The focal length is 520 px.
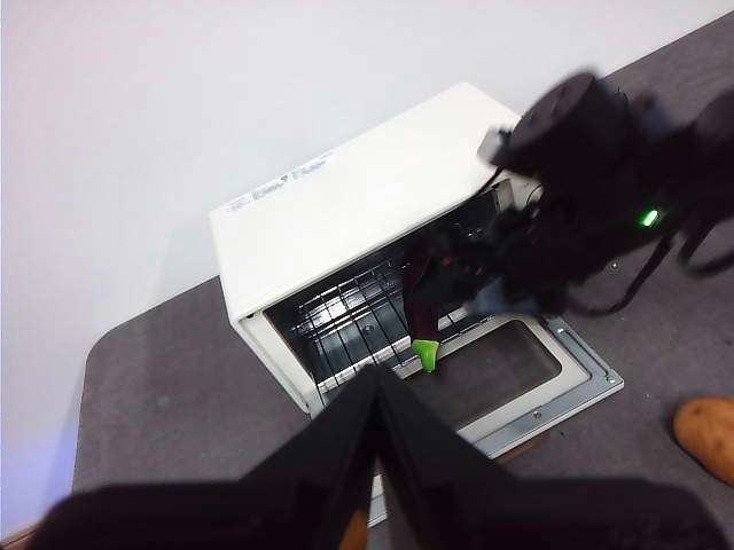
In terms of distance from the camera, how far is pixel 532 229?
39.7 centimetres

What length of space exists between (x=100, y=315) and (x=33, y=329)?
9.8 centimetres

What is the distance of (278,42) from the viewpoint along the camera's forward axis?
72.2 cm

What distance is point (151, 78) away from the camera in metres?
0.69

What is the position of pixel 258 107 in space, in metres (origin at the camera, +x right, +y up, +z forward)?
(-0.171, 0.247, 0.764)

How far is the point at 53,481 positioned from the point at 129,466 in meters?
0.50

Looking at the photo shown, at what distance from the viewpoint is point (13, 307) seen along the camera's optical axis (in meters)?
0.81

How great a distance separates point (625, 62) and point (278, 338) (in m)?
0.82

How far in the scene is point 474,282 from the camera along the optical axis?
48.4 cm

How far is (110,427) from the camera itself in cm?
72.9

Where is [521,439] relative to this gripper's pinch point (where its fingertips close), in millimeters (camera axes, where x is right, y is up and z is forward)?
(133, -121, 358)

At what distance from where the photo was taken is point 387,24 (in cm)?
75.7

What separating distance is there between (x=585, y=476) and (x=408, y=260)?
0.28 m

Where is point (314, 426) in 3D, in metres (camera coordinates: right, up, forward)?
(-0.011, -0.028, 0.096)

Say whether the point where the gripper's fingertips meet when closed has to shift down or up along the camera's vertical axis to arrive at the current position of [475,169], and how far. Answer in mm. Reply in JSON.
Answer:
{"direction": "up", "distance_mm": 135}

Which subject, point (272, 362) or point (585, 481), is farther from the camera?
point (272, 362)

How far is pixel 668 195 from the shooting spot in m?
0.32

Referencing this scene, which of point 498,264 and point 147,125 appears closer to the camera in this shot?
point 498,264

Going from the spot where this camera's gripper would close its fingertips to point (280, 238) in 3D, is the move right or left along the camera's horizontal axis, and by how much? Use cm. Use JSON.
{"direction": "left", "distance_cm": 10.0}

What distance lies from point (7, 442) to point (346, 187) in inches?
32.73

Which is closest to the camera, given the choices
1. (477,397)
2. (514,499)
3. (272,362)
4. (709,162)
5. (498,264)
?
(514,499)

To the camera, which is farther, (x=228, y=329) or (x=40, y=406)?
(x=40, y=406)

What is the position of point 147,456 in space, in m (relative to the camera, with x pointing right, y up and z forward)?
(-0.293, -0.232, 0.671)

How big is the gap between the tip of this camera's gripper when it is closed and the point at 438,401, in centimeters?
48.4

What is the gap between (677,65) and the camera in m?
0.88

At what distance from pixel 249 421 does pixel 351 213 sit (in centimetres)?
30.9

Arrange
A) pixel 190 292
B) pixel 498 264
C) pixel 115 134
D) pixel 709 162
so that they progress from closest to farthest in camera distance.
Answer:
pixel 709 162 < pixel 498 264 < pixel 115 134 < pixel 190 292
